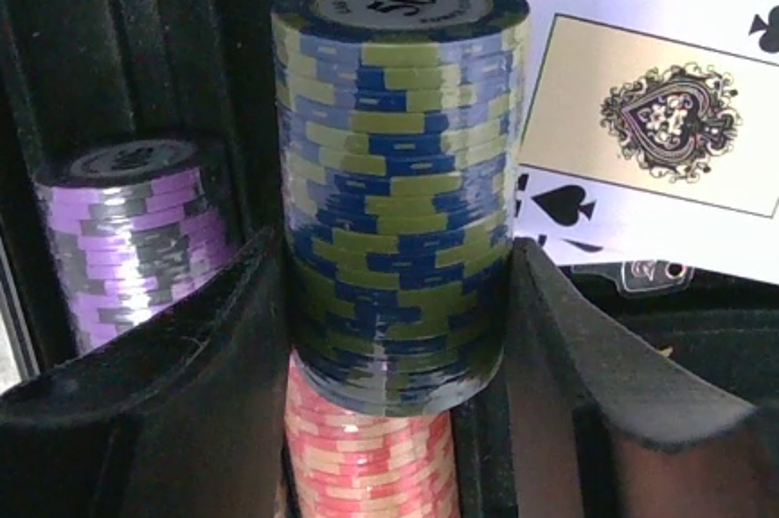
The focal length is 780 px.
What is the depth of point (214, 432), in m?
0.081
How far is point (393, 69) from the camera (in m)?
0.103
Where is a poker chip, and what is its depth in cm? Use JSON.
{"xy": [132, 196], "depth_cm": 15.2}
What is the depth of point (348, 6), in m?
0.114
